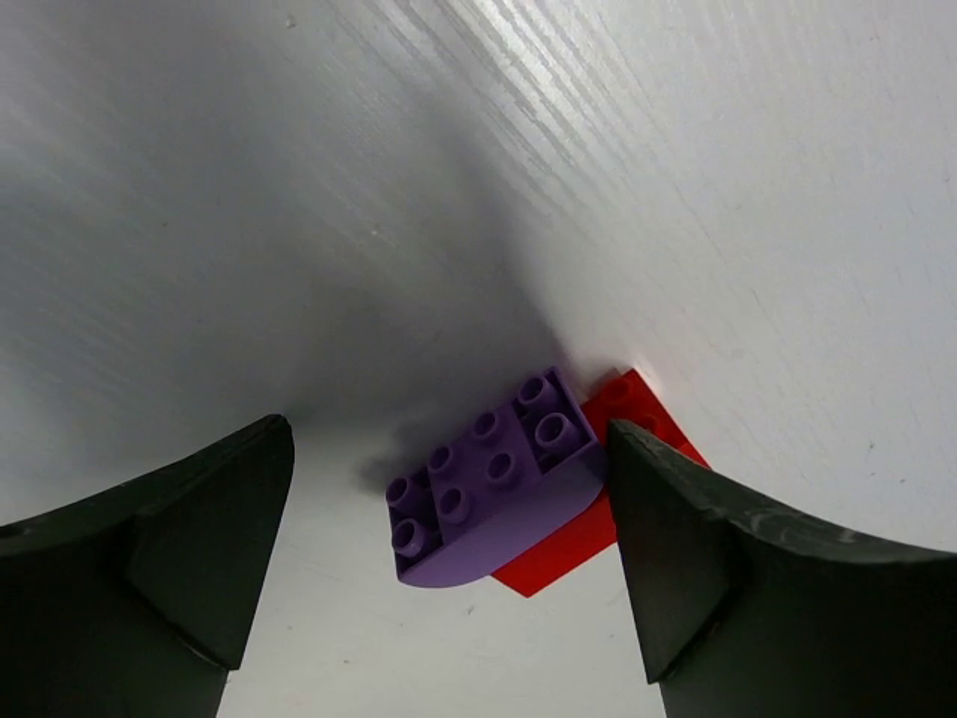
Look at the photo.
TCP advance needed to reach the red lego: 1.4 cm
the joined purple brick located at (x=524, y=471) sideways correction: right 1.9 cm
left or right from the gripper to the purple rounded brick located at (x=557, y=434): right
